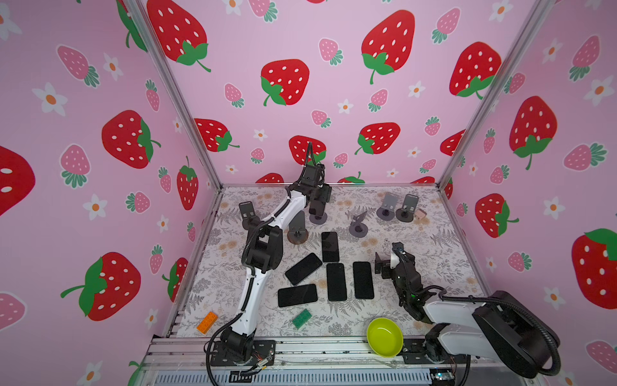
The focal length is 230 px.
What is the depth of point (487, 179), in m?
0.921
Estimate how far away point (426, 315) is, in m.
0.638
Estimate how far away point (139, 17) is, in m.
0.697
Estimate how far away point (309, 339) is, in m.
0.788
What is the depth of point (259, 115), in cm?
98.4
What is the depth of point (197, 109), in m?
0.958
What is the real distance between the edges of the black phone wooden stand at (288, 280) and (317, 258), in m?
0.142
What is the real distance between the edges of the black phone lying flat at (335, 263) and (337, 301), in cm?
14.2
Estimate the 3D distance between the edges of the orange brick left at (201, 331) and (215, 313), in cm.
6.8
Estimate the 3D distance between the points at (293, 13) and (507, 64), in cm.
74.2
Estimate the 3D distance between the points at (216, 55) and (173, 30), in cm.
13.2
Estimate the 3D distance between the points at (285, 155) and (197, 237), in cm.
55.5
